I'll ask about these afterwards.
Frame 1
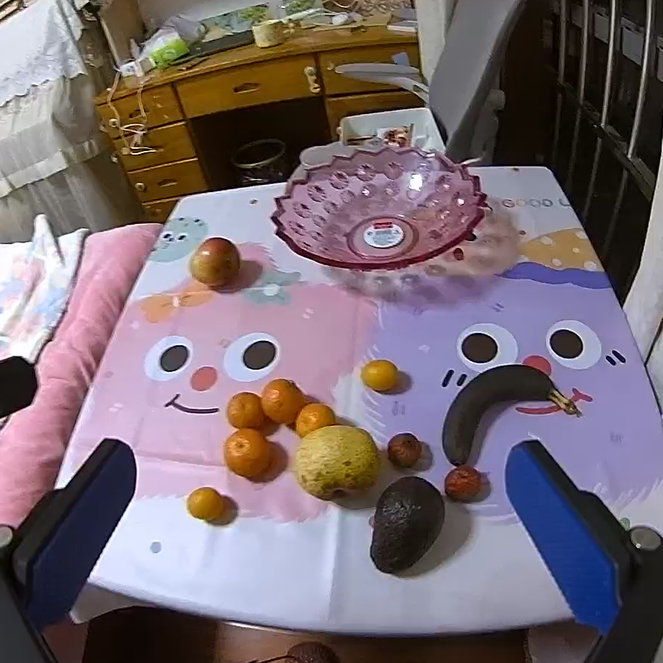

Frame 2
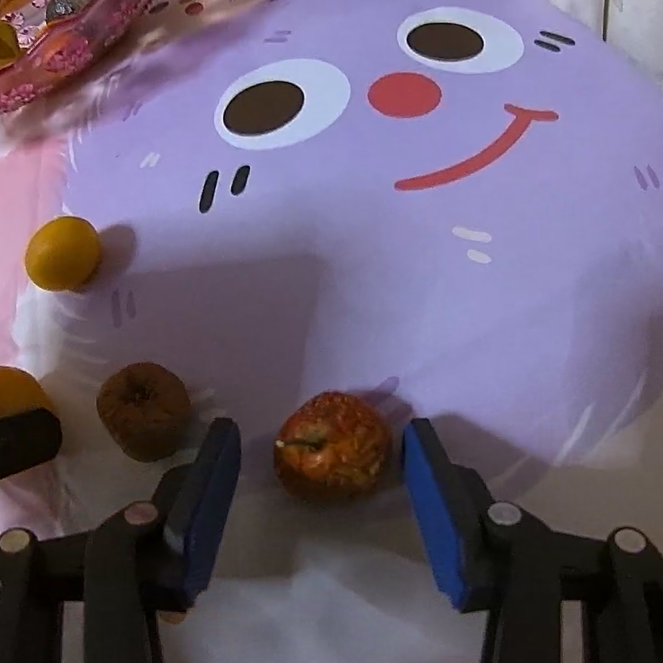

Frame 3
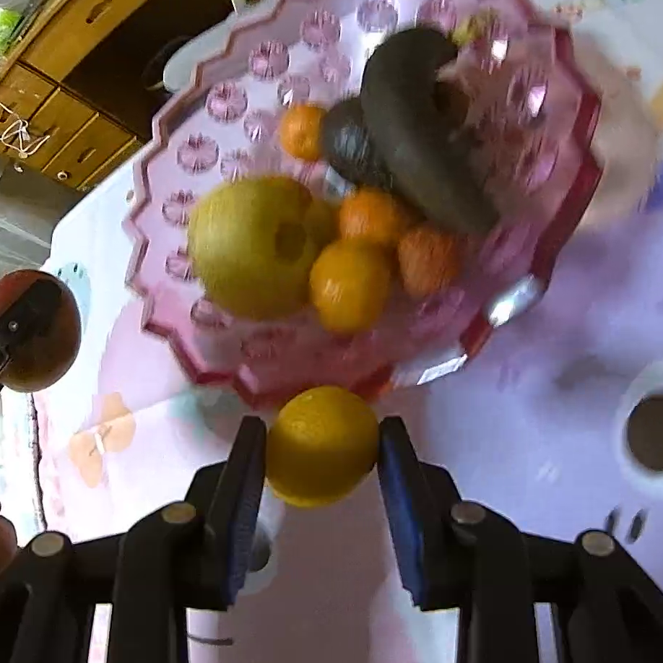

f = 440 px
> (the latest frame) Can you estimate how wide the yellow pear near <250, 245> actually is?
2.4 in
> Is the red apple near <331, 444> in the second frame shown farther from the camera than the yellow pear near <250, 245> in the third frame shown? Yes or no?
No
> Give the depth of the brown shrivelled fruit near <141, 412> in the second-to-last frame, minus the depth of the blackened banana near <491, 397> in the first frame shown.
-10.7 in
